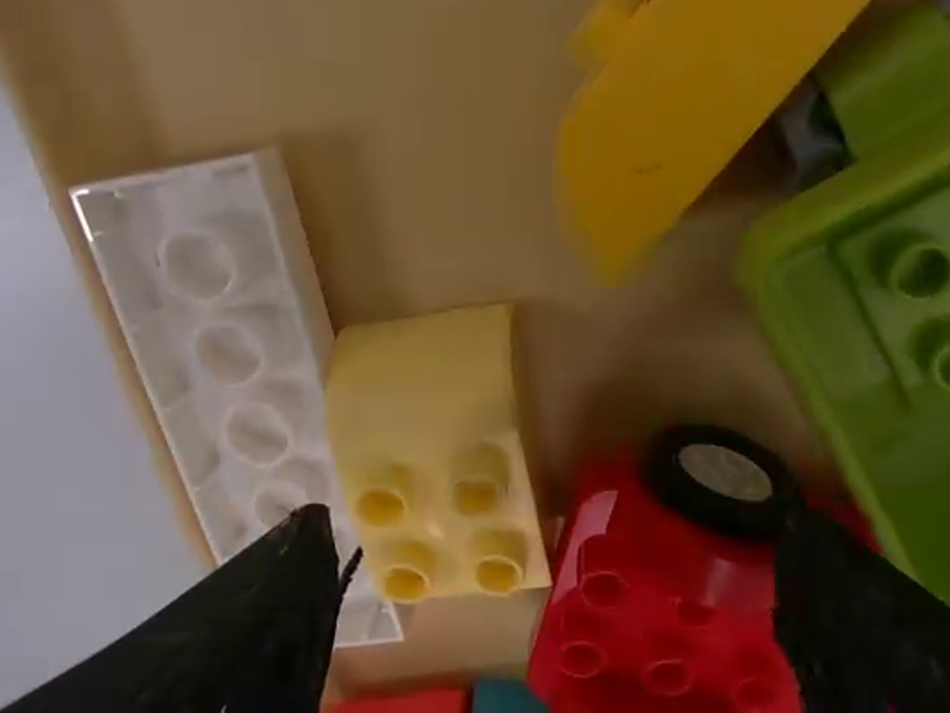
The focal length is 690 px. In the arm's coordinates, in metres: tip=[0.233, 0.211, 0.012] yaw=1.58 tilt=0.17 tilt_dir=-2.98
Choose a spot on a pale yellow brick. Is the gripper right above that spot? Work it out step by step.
Pale yellow brick: pixel (431, 414)
Where the gripper would land: (556, 409)
Error right in the image ≈ -0.021 m
Error up in the image ≈ 0.008 m
Image right, in the arm's axes = (cos(yaw), sin(yaw)) = (cos(1.58), sin(1.58)) = (-0.009, 1.000)
Image up, in the arm's axes = (-sin(yaw), cos(yaw)) = (-1.000, -0.009)
Move = error right × image right + error up × image up = -0.021 × (-0.009, 1.000) + 0.008 × (-1.000, -0.009) = (-0.008, -0.021) m
Target = tip + move = (0.233, 0.211) + (-0.008, -0.021) = (0.225, 0.190) m
Distance to move = √((-0.008)² + (-0.021)²) = 0.022 m
Lined up (within 0.02 m)? 0.022 ≥ 0.02, so no
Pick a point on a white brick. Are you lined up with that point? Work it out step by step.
White brick: pixel (224, 343)
Where the gripper would land: (556, 409)
Error right in the image ≈ -0.059 m
Error up in the image ≈ 0.018 m
Image right, in the arm's axes = (cos(yaw), sin(yaw)) = (cos(1.58), sin(1.58)) = (-0.009, 1.000)
Image up, in the arm's axes = (-sin(yaw), cos(yaw)) = (-1.000, -0.009)
Move = error right × image right + error up × image up = -0.059 × (-0.009, 1.000) + 0.018 × (-1.000, -0.009) = (-0.017, -0.059) m
Target = tip + move = (0.233, 0.211) + (-0.017, -0.059) = (0.216, 0.152) m
Distance to move = √((-0.017)² + (-0.059)²) = 0.061 m
Lined up (within 0.02 m)? 0.061 ≥ 0.02, so no
